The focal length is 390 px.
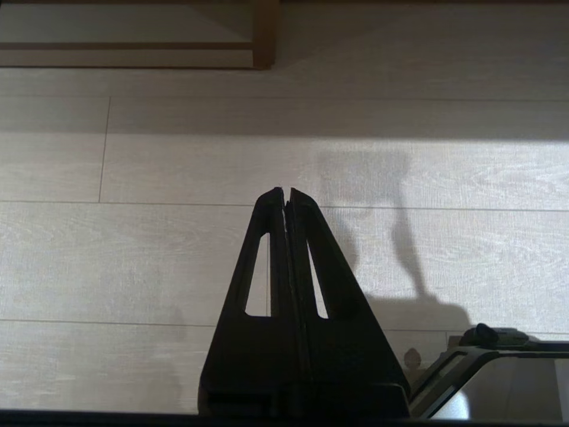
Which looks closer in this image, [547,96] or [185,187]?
[185,187]

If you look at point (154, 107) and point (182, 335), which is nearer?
point (182, 335)

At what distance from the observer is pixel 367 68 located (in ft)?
2.323

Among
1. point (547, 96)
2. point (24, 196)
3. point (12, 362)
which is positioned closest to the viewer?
point (12, 362)

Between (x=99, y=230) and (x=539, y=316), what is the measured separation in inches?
28.78

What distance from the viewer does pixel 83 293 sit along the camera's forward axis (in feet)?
1.984

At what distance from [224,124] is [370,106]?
25.8 cm

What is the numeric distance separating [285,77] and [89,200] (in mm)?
407

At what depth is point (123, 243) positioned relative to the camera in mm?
624

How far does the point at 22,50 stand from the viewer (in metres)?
0.617

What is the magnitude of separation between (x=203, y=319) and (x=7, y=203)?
396mm

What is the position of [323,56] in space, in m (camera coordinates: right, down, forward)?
(0.070, -0.285, 0.708)

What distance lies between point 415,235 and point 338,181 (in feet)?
0.510

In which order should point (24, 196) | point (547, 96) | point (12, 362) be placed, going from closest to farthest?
point (12, 362), point (24, 196), point (547, 96)

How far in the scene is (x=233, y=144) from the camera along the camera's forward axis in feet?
2.193

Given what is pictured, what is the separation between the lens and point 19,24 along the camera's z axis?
1.992ft

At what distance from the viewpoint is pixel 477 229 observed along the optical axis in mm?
665

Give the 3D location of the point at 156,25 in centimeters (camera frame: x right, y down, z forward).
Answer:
(-21.1, -31.0, 61.9)

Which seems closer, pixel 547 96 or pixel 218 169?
pixel 218 169

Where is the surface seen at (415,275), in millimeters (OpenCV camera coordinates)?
(211, 100, 644)

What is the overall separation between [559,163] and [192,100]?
2.110 ft

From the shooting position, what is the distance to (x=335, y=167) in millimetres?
671

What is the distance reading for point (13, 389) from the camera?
0.569 metres
